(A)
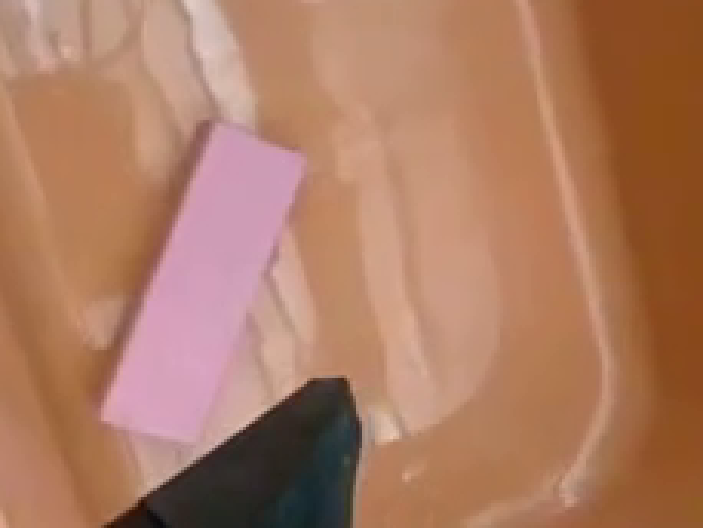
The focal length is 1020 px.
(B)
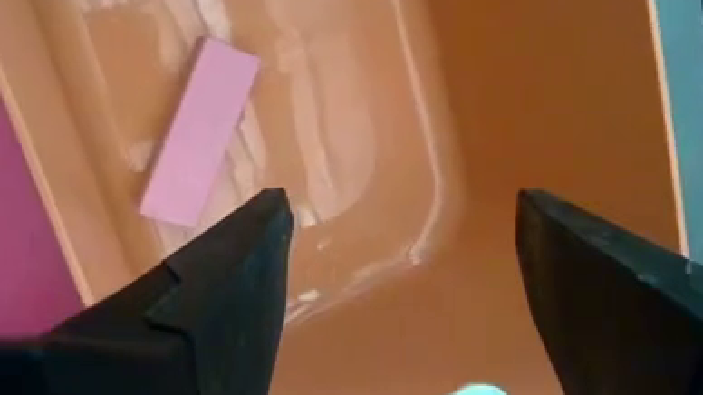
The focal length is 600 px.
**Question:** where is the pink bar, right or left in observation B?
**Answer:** left

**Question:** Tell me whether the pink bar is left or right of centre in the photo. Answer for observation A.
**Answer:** left

